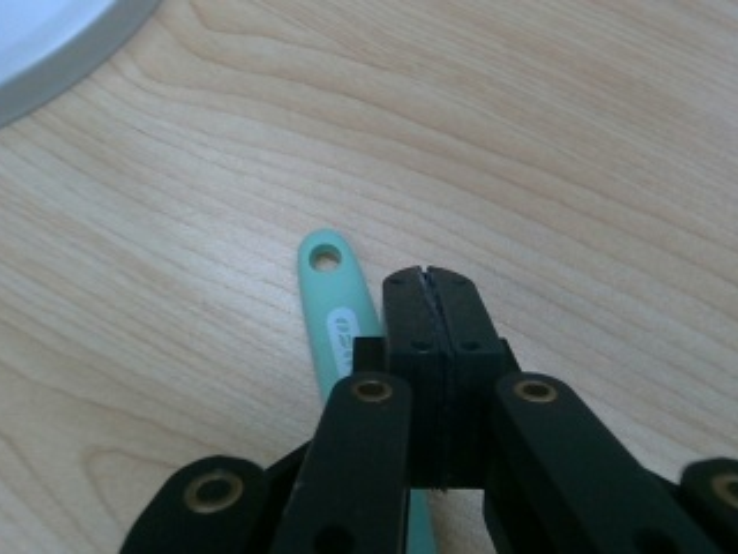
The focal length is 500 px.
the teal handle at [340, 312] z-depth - 11.8 centimeters
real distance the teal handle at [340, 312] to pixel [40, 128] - 10.5 centimeters
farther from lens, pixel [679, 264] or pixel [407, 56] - pixel [407, 56]
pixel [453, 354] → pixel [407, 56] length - 10.9 centimeters
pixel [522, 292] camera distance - 12.8 centimeters
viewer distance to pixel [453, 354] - 7.8 centimeters
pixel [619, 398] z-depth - 11.8 centimeters
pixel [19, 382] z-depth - 12.1 centimeters
